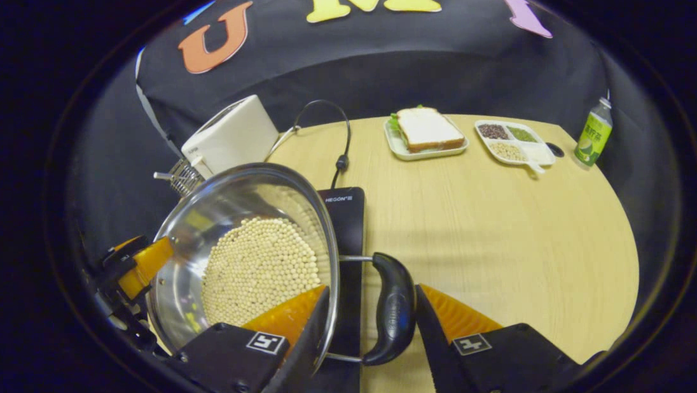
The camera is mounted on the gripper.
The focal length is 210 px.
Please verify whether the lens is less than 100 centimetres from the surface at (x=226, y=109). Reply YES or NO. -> YES
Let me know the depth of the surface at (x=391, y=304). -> 10.2 centimetres
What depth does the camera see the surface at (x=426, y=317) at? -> 9.2 centimetres
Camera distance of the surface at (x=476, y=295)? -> 17.9 centimetres
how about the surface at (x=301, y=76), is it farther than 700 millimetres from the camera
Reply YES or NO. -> NO
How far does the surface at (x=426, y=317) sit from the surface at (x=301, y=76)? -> 64.8 centimetres
